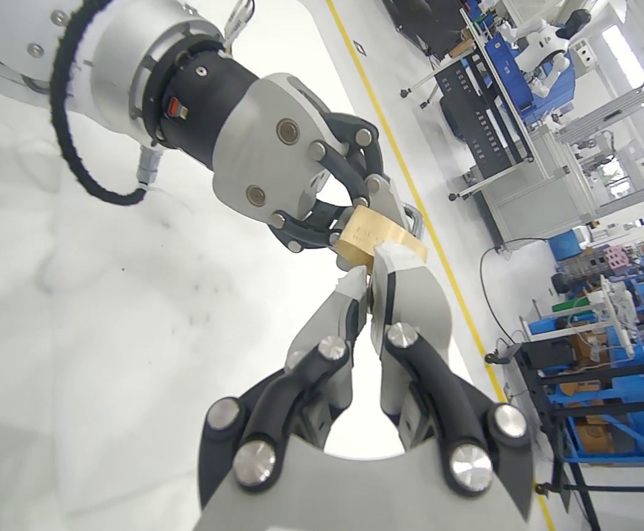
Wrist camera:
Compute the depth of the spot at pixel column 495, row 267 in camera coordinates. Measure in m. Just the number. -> 2.750
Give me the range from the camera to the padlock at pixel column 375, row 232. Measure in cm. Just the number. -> 14.5
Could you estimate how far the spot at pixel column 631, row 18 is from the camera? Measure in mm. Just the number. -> 3708
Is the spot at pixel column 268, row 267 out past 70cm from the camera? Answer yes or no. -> No.
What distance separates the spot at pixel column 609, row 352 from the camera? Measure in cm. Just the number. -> 195.8
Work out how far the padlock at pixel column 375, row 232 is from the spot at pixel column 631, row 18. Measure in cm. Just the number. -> 721.7
